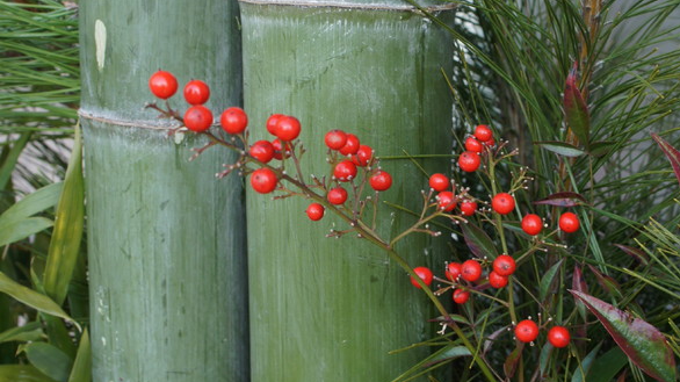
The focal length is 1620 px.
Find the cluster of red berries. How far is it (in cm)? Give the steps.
Location: (274, 146)
Edge pixels: (149, 85), (385, 189)
Size in pixels = √((385 - 149)² + (189 - 85)²) = 258 px
Physical size ≈ 9.6 cm
Distance from the camera = focal length × physical size / size in pixels = 1620 × 9.6 / 258 = 60.3 cm
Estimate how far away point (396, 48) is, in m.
0.70
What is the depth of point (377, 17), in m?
0.69
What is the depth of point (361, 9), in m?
0.69
